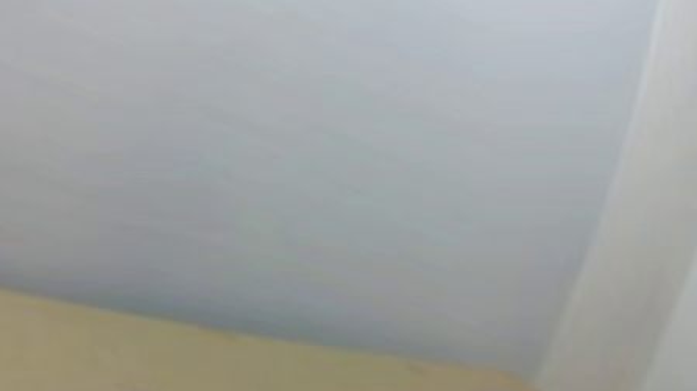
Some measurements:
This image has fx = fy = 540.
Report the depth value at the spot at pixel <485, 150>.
87.8 cm
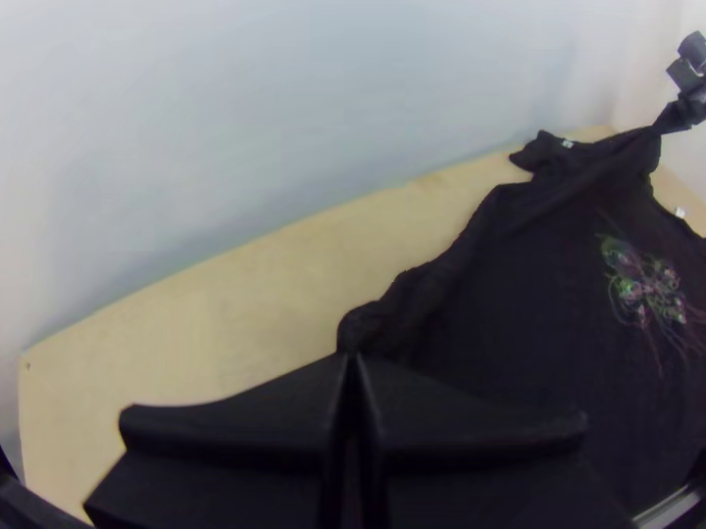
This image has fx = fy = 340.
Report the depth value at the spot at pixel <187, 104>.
26.1 cm
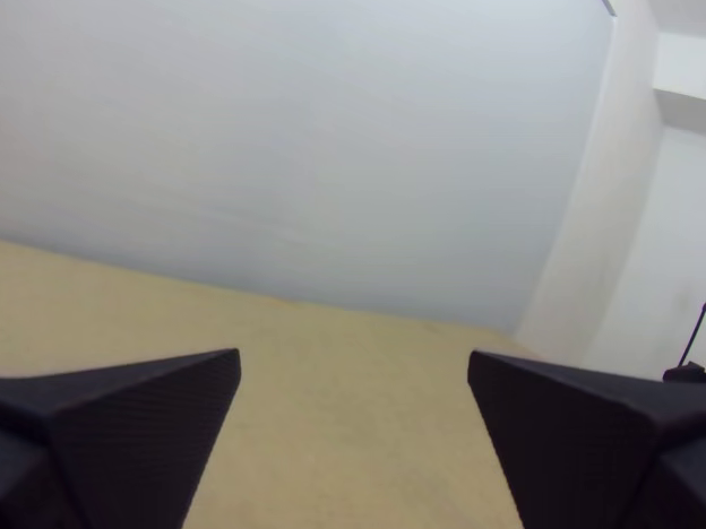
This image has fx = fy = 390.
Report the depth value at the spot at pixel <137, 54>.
41.8 cm
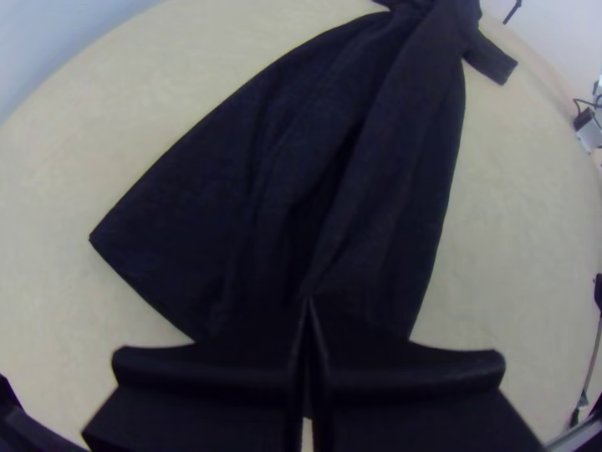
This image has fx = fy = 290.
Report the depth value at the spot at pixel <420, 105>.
22.1 cm
